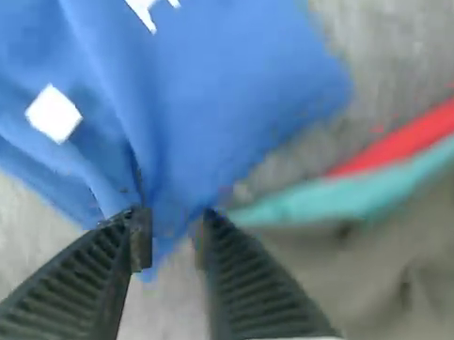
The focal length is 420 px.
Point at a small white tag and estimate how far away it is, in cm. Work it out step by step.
Location: (53, 114)
Opposite edges: (41, 130), (67, 98)
Span in pixels = √((67 − 41)² + (130 − 98)²) = 41 px
Physical span ≈ 1.8 cm
Depth = focal length × physical span ÷ span in pixels = 420 × 1.8 ÷ 41 = 18.4 cm
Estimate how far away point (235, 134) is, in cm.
19.5
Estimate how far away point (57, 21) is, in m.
0.174
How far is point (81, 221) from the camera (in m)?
0.210
